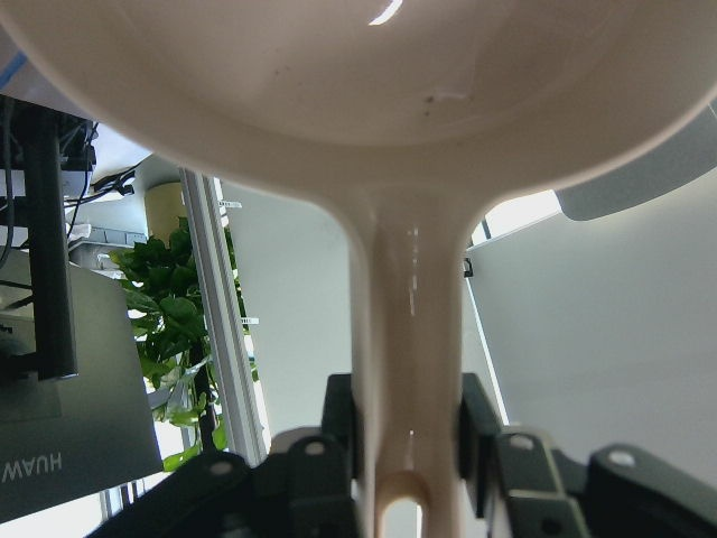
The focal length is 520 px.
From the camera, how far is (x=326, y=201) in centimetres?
14.0

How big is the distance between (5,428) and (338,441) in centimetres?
57.0

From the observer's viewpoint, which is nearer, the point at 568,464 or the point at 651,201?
the point at 568,464

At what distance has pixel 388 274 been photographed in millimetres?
138

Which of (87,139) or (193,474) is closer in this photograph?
(193,474)

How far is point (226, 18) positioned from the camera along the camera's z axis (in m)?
0.17

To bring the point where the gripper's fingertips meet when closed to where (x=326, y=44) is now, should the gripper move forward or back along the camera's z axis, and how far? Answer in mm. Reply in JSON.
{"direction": "forward", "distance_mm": 20}

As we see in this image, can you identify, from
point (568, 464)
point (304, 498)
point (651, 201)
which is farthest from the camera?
point (651, 201)

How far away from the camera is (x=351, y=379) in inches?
5.70

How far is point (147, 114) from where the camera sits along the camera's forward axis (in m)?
0.14

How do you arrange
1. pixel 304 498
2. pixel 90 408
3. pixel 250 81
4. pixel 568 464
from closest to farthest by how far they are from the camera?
pixel 304 498, pixel 568 464, pixel 250 81, pixel 90 408

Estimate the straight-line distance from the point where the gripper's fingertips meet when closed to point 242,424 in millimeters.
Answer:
467

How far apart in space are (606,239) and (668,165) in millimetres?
319

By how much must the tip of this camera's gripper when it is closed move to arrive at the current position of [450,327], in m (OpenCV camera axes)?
(0.010, -0.023, -0.022)

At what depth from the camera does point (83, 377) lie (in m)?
0.68

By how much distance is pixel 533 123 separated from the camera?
0.594 feet

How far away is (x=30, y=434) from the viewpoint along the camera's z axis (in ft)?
1.85

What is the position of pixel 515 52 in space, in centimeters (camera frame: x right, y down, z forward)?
(5.3, -7.7, 18.6)

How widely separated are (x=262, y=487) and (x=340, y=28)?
14.6 centimetres

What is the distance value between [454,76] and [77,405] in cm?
65.1

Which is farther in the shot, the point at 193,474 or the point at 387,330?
the point at 387,330

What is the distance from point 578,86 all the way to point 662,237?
61.27 inches

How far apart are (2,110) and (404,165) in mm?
562

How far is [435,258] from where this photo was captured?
0.456ft

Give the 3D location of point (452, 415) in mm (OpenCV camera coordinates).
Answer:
(22, 38, 136)

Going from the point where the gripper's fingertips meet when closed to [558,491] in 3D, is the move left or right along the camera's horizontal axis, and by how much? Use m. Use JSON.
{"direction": "right", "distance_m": 0.020}

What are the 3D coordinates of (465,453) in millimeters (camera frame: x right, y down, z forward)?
(25, 48, 134)
